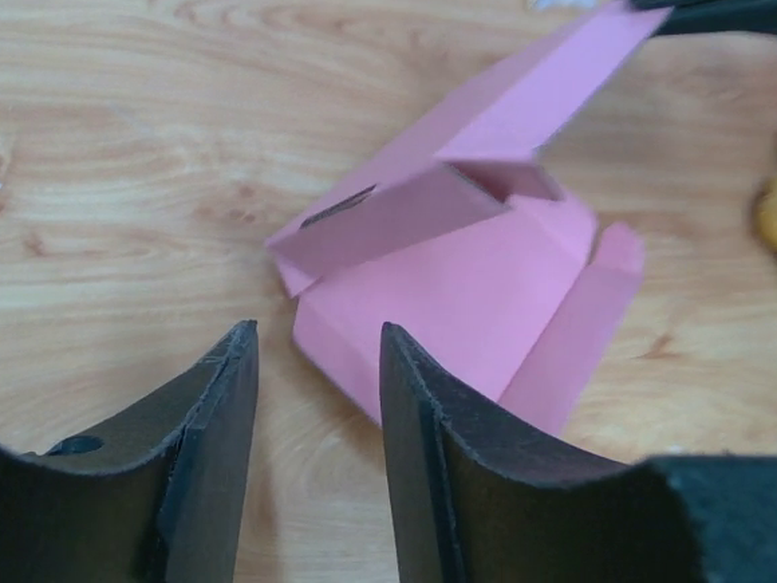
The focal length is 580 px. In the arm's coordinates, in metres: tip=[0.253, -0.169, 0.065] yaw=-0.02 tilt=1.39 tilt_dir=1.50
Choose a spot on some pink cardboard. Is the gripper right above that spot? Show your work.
Pink cardboard: pixel (440, 267)
Going straight down, the gripper lands at: (270, 392)
Error right in the picture: about 0.065 m
Error up in the picture: about 0.054 m
Picture right, in the arm's axes = (cos(yaw), sin(yaw)) = (cos(-0.02), sin(-0.02)) = (1.000, -0.020)
Picture up, in the arm's axes = (-sin(yaw), cos(yaw)) = (0.020, 1.000)
Move = error right * picture right + error up * picture up = 0.065 * (1.000, -0.020) + 0.054 * (0.020, 1.000) = (0.066, 0.053) m
Target = tip + move = (0.253, -0.169) + (0.066, 0.053) = (0.319, -0.116) m
Length of the move = sqrt(0.066^2 + 0.053^2) = 0.085 m
Lined up (within 0.02 m)? 0.085 >= 0.02, so no
